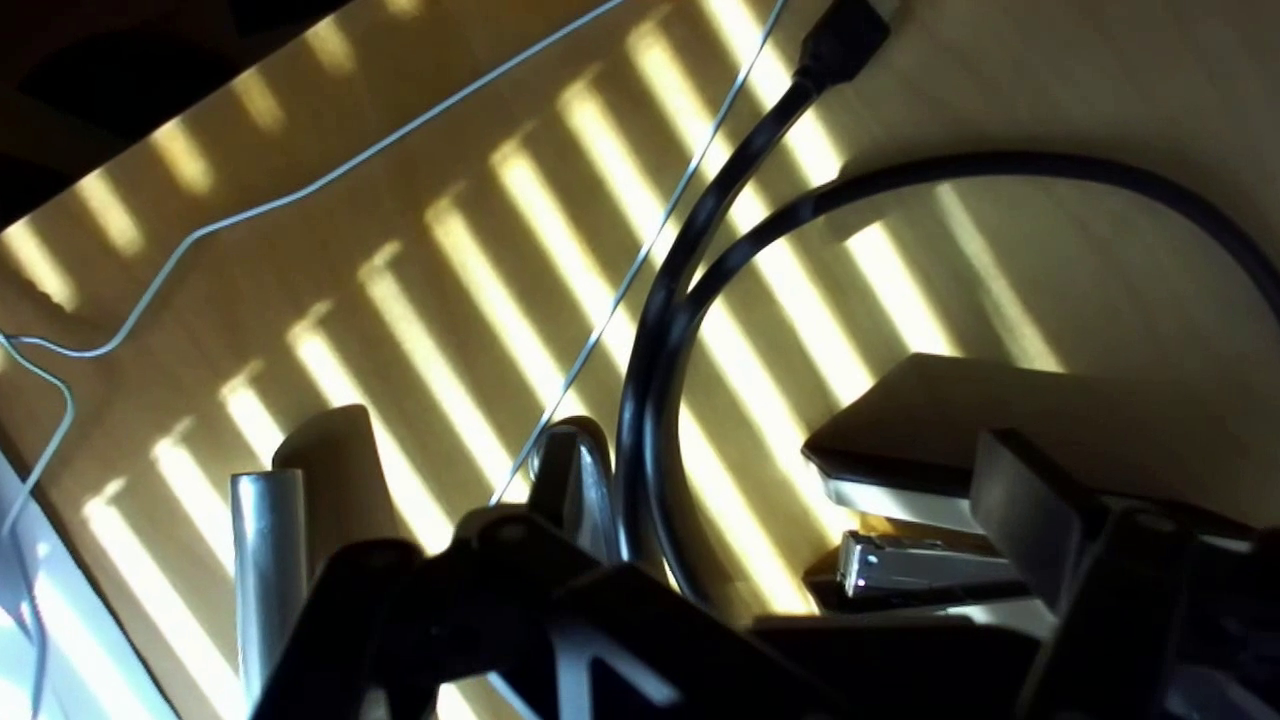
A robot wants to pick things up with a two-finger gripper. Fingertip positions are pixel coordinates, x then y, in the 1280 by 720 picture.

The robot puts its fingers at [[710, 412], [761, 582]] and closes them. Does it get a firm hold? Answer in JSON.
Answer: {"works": false, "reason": "misses"}

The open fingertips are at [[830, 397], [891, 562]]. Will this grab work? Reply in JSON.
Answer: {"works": true}

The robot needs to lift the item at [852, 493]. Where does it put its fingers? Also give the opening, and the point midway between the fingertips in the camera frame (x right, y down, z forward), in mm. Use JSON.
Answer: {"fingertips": [[856, 532], [871, 422]], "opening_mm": 36, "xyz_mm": [70, 36, 235]}

